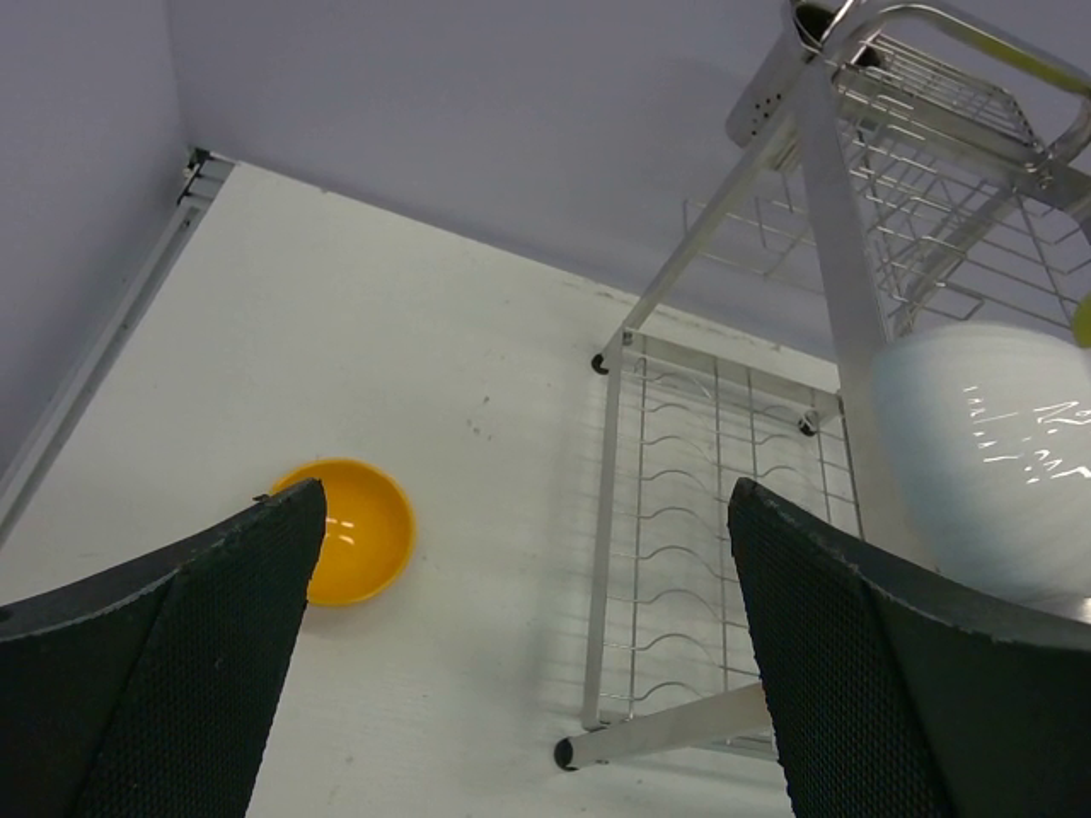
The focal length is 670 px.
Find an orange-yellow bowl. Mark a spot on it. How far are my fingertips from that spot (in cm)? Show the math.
Where the fingertips would meet: pixel (519, 524), depth ≈ 14.8 cm
Orange-yellow bowl: pixel (365, 554), depth ≈ 50.4 cm
Forward = object depth - fingertip depth = 50.4 - 14.8 = 35.6 cm
Right of the fingertips ≈ -13.7 cm
Down from the fingertips ≈ 8.2 cm
Distance = sqrt(forward^2 + right^2 + down^2) = sqrt(35.6^2 + (-13.7)^2 + 8.2^2) = 39.0 cm
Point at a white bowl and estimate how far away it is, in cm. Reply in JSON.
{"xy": [982, 404], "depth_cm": 22.2}
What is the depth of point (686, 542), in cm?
58.3
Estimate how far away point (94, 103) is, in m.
0.50
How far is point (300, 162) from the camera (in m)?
0.69
